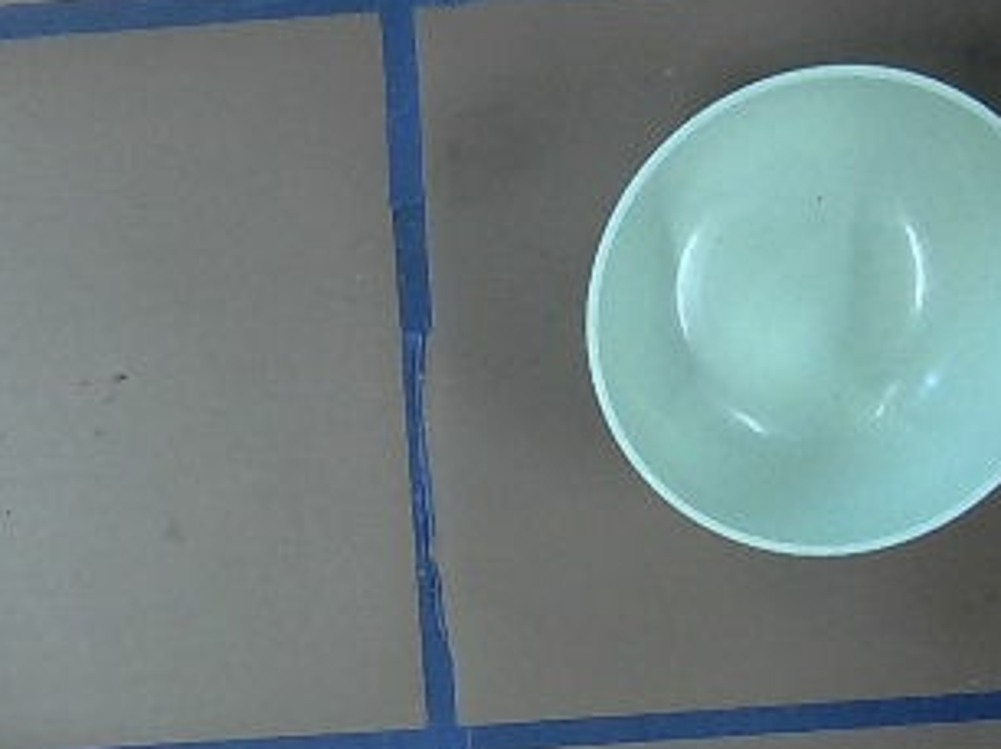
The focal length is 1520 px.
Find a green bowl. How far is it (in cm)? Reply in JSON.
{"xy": [839, 273], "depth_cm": 46.4}
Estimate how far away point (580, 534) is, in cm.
48.8
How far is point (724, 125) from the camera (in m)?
0.428
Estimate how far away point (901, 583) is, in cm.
49.1
